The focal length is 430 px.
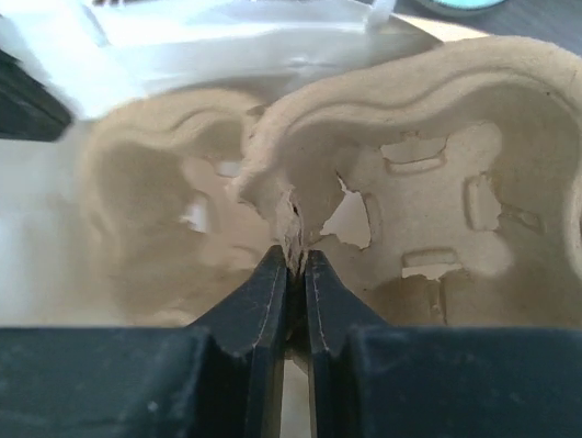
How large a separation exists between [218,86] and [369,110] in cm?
5.1

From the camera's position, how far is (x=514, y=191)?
14.9 centimetres

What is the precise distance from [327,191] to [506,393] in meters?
0.119

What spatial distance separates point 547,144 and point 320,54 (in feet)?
0.256

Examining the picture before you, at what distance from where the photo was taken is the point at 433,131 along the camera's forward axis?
5.49 inches

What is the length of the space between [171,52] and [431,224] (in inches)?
4.27

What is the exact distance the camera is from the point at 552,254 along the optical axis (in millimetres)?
147

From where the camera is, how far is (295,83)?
14.2 cm

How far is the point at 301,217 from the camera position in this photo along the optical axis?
0.139 m

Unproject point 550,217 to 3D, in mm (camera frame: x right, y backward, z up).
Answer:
(89, -144, 0)

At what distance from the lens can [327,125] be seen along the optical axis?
0.429 feet

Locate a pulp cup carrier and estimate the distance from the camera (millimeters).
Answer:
(444,200), 157 millimeters

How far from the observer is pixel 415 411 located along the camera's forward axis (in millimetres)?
31

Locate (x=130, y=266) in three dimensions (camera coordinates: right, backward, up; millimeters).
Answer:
(-73, -197, -21)

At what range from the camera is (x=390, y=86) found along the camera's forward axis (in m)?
0.124

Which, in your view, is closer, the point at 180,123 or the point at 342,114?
the point at 342,114

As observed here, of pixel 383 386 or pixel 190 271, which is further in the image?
pixel 190 271

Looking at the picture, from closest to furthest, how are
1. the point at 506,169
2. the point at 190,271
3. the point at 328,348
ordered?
the point at 328,348
the point at 506,169
the point at 190,271
